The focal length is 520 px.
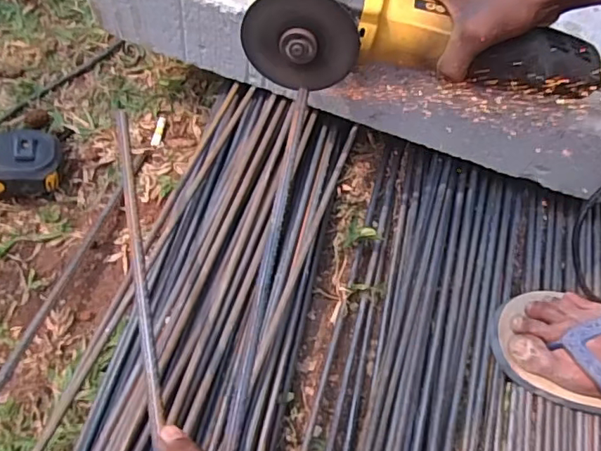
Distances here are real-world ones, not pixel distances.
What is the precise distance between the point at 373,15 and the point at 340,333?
29.9cm

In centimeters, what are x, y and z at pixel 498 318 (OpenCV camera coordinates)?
(19.1, 9.0, 50.5)

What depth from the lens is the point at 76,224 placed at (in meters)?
0.587

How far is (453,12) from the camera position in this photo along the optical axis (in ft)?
1.353

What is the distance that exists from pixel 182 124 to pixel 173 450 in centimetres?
44.5

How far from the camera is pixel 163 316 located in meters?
0.459

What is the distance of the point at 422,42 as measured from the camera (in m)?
0.419

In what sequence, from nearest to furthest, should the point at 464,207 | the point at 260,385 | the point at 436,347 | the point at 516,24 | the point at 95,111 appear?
1. the point at 516,24
2. the point at 260,385
3. the point at 436,347
4. the point at 464,207
5. the point at 95,111

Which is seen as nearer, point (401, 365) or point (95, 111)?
point (401, 365)

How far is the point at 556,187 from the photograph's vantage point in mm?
554

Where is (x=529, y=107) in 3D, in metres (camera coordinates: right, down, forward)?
(0.189, -0.098, 0.432)

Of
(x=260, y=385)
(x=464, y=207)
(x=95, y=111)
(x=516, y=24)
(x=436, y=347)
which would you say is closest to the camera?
(x=516, y=24)

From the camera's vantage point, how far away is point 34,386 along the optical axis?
496 mm

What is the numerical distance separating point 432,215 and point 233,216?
21.3 cm

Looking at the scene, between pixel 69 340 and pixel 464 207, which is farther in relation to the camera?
pixel 464 207

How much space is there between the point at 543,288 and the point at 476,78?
0.252 metres

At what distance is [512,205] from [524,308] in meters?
0.136

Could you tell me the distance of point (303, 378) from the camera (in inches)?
19.78

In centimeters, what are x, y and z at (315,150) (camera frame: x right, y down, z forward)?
(1.6, -8.4, 57.6)

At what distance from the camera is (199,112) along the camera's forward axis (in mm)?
671

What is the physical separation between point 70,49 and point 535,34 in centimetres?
61.7

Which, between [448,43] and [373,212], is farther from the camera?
[373,212]

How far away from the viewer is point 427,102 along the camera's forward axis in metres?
0.440
